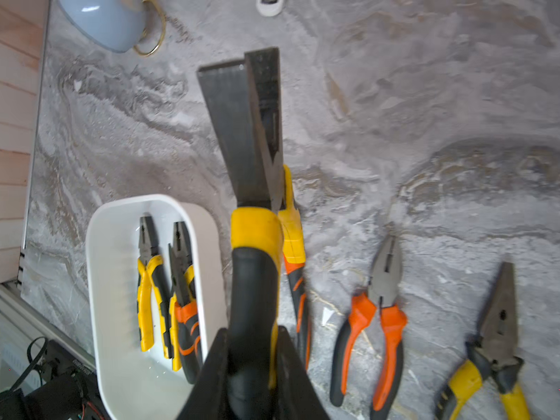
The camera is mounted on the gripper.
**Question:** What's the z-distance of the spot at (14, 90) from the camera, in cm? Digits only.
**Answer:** 39.2

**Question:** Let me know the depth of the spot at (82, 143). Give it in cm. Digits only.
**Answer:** 35.0

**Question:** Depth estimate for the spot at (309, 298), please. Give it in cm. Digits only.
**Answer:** 25.3

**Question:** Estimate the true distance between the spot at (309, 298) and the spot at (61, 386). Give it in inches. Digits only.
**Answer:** 15.3

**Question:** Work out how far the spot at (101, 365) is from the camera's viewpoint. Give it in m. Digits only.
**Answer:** 0.264

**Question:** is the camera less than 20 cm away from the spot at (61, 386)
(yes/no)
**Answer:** No

